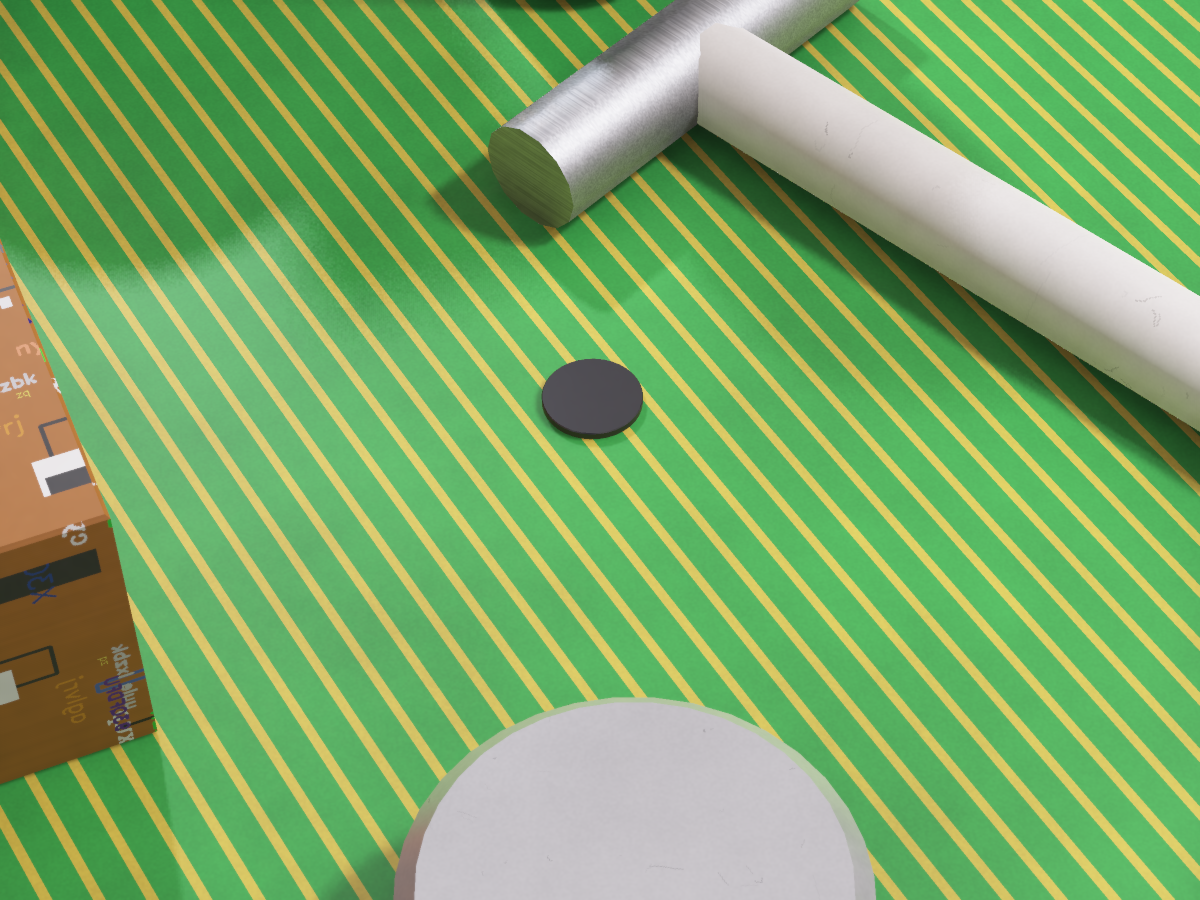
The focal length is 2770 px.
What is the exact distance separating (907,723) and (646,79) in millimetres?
171

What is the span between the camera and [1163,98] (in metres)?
0.666

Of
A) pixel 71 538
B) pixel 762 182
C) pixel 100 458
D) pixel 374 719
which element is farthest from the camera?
pixel 762 182

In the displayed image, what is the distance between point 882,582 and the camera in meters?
0.570

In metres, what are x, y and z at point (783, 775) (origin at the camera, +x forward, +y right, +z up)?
(0.498, 0.033, -0.059)

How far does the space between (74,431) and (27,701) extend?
54 mm

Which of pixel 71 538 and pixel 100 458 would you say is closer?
pixel 71 538

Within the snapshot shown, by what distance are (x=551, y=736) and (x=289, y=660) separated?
0.254 feet

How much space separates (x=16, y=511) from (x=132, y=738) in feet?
0.223

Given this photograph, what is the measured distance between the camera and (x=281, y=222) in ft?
2.099

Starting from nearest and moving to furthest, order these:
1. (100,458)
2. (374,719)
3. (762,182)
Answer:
(374,719) < (100,458) < (762,182)

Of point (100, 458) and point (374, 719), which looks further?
point (100, 458)

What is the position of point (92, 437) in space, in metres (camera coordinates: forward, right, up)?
(0.597, -0.110, 0.003)

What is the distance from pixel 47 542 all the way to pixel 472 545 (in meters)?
0.110

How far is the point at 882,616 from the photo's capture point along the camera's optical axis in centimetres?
56.5

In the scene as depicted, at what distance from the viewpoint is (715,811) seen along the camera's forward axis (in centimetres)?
49.3

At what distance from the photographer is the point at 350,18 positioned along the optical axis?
0.686 metres

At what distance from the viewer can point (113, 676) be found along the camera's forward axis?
528 millimetres

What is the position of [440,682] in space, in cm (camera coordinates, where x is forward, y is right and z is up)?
(55.4, -3.2, -4.7)

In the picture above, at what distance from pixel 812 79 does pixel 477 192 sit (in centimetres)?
8.2

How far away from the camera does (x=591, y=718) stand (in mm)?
506

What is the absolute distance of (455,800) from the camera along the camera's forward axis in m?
0.494
